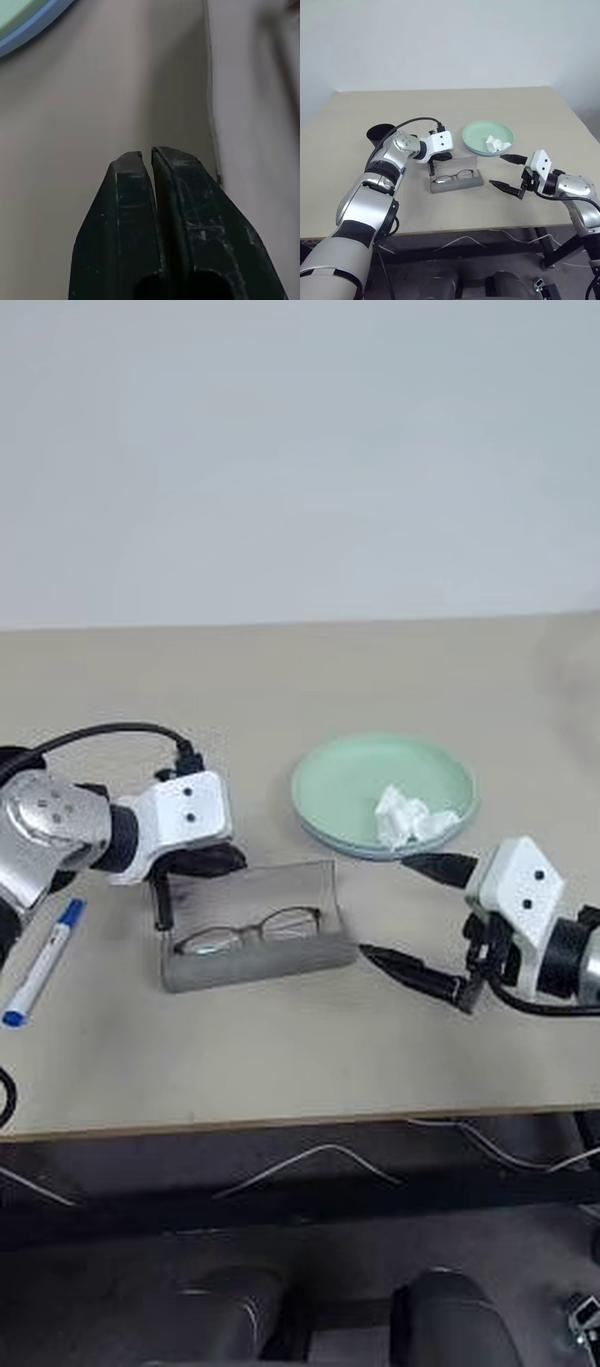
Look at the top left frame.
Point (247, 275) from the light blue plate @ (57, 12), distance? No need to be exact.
14 centimetres.
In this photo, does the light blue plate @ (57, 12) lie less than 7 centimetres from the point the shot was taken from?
Nope.
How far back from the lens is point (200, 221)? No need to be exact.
7 centimetres.
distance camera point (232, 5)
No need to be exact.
14 centimetres.
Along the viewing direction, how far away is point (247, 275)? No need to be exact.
6 centimetres.
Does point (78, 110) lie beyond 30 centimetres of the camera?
Nope.
